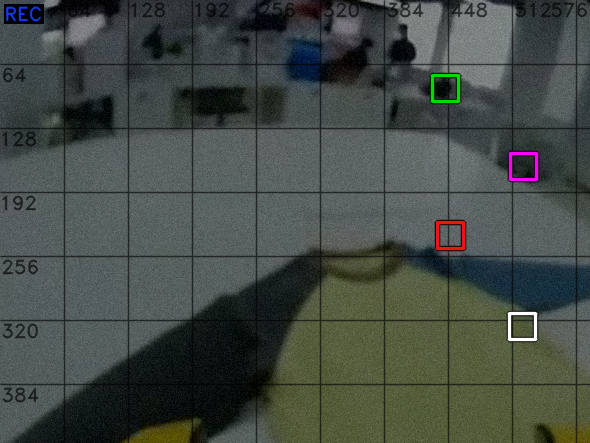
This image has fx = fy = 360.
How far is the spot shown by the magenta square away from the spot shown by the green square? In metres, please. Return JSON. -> {"value_m": 1.15}
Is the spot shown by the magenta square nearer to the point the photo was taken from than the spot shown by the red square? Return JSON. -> {"value": false}
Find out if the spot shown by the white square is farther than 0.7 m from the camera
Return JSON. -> {"value": false}
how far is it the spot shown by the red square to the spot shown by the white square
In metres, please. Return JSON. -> {"value_m": 0.23}
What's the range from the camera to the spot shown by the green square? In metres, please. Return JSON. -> {"value_m": 2.81}
